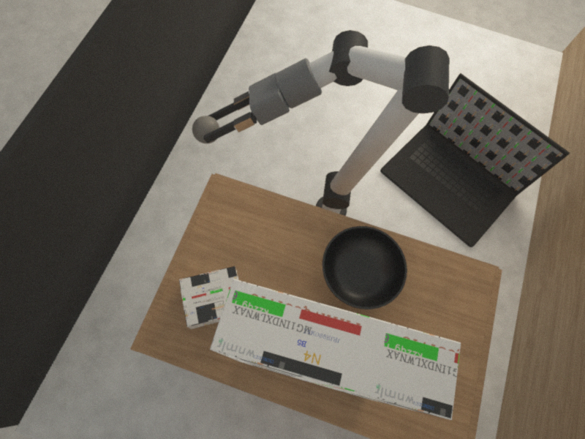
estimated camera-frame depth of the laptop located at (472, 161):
123.0 cm
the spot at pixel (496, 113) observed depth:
108.2 cm
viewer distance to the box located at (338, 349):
30.0 cm
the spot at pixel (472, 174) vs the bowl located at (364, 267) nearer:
the bowl located at (364, 267)
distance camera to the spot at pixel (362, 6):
144.7 cm
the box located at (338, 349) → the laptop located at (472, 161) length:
109.0 cm
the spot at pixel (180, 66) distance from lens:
116.8 cm
